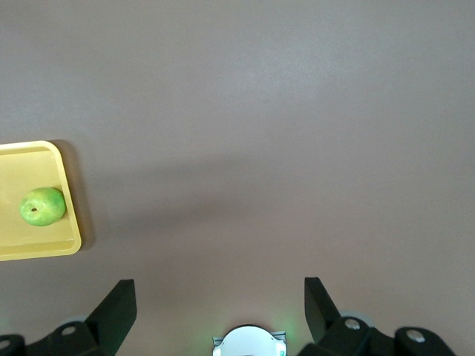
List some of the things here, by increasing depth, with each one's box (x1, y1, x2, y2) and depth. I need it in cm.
- green apple: [19, 188, 66, 226]; 59.0 cm
- yellow tray: [0, 141, 81, 261]; 63.3 cm

